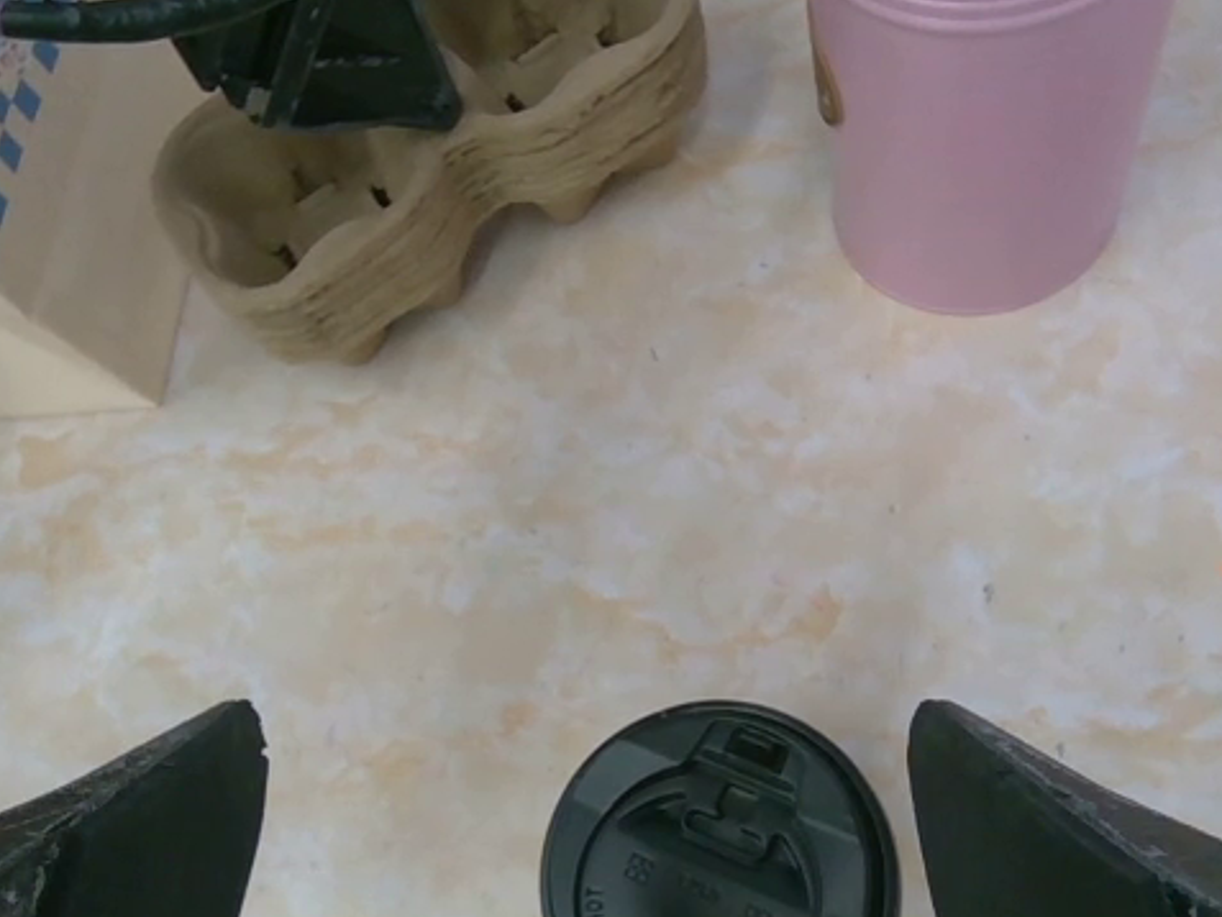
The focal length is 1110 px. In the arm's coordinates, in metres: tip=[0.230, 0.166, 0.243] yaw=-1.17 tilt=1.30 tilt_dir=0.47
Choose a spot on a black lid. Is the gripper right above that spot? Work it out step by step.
Black lid: pixel (716, 867)
Spot straight below the gripper: (731, 877)
Gap right in the picture ≈ -0.003 m
Gap up in the picture ≈ 0.002 m
Picture right, in the arm's axes = (cos(yaw), sin(yaw)) = (cos(-1.17), sin(-1.17)) = (0.390, -0.921)
Picture up, in the arm's axes = (-sin(yaw), cos(yaw)) = (0.921, 0.390)
Move = gap right · picture right + gap up · picture up = -0.003 · (0.390, -0.921) + 0.002 · (0.921, 0.390) = (0.001, 0.004) m
New position = tip + move = (0.230, 0.166) + (0.001, 0.004) = (0.231, 0.170) m
Distance to move = √(0.001² + 0.004²) = 0.004 m
Lined up (within 0.02 m)? 0.004 < 0.02, so yes
